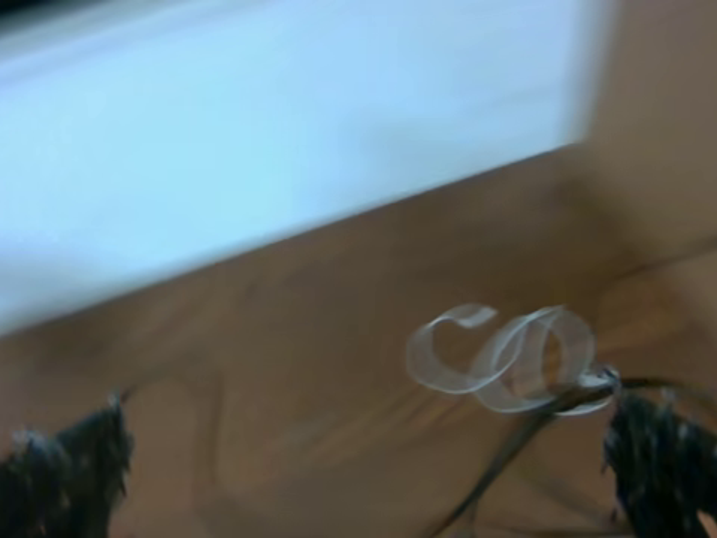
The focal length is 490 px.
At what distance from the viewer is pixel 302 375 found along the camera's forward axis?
63.0 cm

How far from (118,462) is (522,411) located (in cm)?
54.3

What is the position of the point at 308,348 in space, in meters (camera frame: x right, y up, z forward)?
(-0.067, -0.107, 0.650)

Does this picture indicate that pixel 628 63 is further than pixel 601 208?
No

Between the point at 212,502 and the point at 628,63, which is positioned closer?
the point at 212,502

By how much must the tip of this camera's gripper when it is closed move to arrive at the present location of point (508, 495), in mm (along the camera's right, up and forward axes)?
(162, -209, 425)

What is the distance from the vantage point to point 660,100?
0.56 meters

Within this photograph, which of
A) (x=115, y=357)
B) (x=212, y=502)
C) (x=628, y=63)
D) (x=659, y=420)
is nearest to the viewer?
(x=659, y=420)

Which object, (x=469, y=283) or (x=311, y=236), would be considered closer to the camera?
(x=469, y=283)

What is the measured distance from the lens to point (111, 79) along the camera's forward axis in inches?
20.22

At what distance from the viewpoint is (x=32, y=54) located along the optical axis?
475 millimetres

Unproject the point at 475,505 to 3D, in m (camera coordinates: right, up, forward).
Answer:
(0.126, -0.254, 0.519)

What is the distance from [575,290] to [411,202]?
0.27 m

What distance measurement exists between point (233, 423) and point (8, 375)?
366 millimetres

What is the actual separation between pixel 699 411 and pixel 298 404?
0.46 metres

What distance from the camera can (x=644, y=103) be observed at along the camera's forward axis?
588 millimetres

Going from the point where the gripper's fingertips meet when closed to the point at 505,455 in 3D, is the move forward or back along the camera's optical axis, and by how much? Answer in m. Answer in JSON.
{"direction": "forward", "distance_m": 0.447}

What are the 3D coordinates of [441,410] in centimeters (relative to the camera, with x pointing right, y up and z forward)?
(9.9, -16.9, 58.0)

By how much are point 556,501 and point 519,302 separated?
9.49 inches

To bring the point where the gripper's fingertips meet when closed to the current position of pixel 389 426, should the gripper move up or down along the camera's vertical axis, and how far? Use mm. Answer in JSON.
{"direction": "down", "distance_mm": 153}

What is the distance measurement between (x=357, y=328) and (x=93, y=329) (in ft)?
1.31

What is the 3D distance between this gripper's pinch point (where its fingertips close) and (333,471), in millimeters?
506

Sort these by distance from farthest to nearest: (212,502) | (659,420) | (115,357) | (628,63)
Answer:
(115,357) → (628,63) → (212,502) → (659,420)

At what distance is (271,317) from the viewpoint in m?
0.69

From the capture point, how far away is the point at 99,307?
741mm

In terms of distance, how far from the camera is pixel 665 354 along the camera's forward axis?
57.8 centimetres

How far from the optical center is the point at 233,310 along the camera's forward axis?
2.302ft
